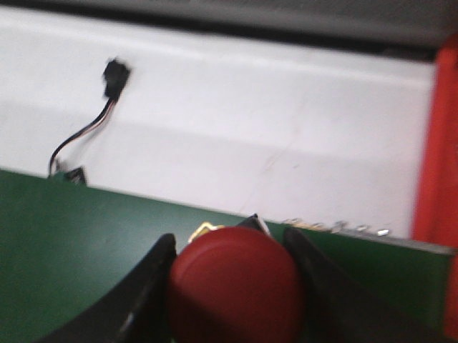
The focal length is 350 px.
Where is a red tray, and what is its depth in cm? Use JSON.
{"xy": [438, 164], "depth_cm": 29.7}
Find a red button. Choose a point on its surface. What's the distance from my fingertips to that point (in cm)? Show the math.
Where the fingertips would meet: pixel (235, 259), depth ≈ 11.7 cm
Red button: pixel (235, 284), depth ≈ 8.4 cm
Forward = object depth - fingertip depth = 8.4 - 11.7 = -3.3 cm
Right of the fingertips ≈ -0.1 cm
Down from the fingertips ≈ -0.3 cm
Total distance = √(forward² + right² + down²) = √((-3.3)² + (-0.1)² + (-0.3)²) = 3.3 cm
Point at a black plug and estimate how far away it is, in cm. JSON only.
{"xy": [108, 86], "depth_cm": 35.5}
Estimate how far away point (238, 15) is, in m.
0.337
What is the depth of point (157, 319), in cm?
8.2
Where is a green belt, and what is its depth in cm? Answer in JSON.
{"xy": [64, 236], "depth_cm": 25.8}
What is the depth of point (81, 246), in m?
0.254
